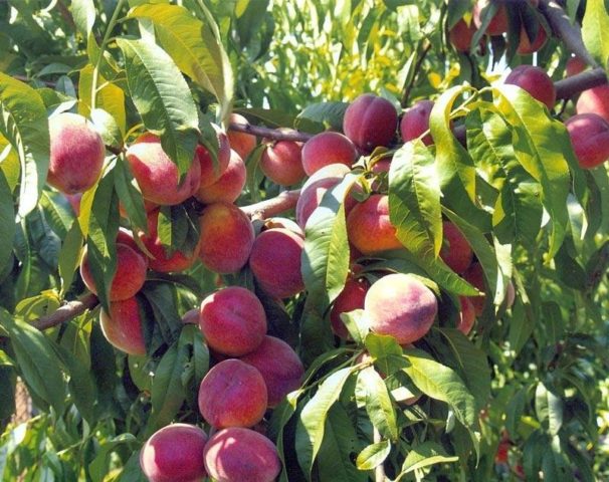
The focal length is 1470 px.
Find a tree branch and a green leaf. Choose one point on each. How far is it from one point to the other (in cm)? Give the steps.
Tree branch: pixel (67, 311), depth ~ 139.8 cm
Green leaf: pixel (162, 98), depth ~ 126.0 cm
Difference across the image ~ 21.6 cm
Depth difference = 139.8 - 126.0 = 13.8 cm
Total distance = sqrt(difference across the image**2 + depth difference**2) = sqrt(21.6**2 + 13.8**2) = 25.6 cm
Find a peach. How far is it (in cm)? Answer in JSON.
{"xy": [73, 154], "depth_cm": 127.1}
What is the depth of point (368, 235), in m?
1.362
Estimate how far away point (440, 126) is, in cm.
125.0
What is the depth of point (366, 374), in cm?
124.9
